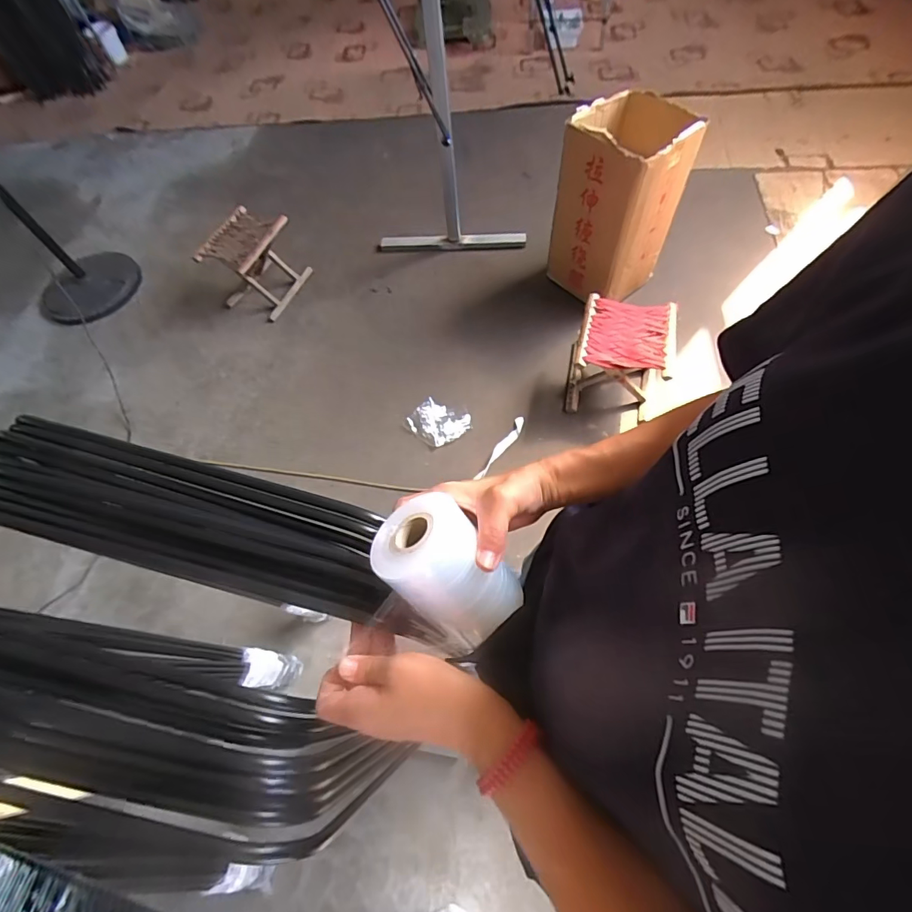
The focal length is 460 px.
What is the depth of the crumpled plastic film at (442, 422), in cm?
152.9
